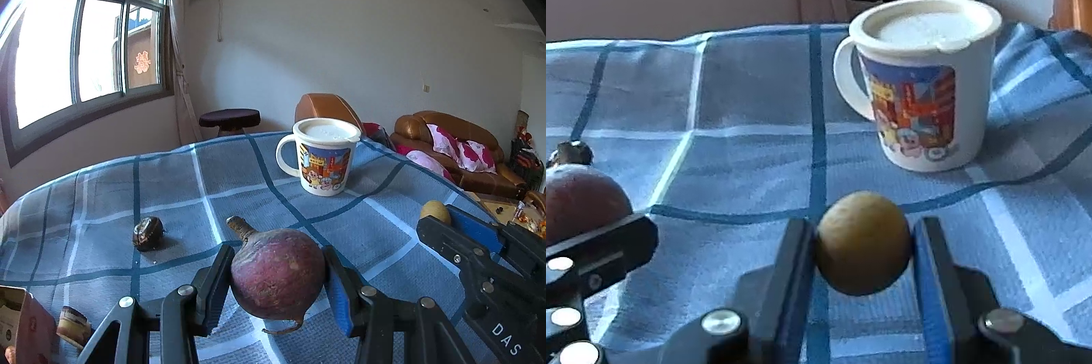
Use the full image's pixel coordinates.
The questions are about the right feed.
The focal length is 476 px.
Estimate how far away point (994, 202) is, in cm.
26.4
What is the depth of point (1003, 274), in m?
0.214
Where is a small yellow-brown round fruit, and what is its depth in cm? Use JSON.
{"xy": [864, 242], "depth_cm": 11.3}
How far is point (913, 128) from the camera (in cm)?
29.8
